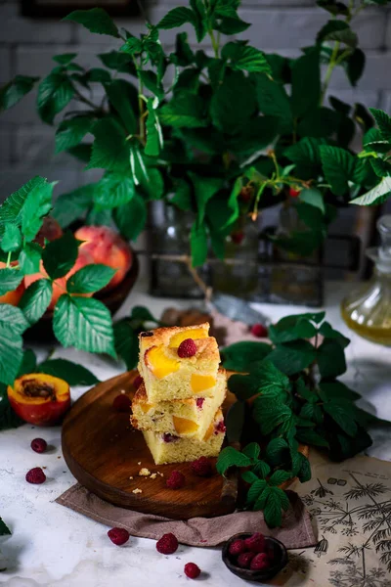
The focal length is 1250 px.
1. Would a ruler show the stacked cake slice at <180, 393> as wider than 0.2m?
no
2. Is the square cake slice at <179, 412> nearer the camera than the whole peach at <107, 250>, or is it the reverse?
the square cake slice
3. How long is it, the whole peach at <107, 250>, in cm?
7.6cm
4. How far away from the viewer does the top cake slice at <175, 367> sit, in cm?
120.1cm
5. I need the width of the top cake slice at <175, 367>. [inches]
3.1in
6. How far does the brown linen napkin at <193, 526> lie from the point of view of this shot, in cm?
117.6cm
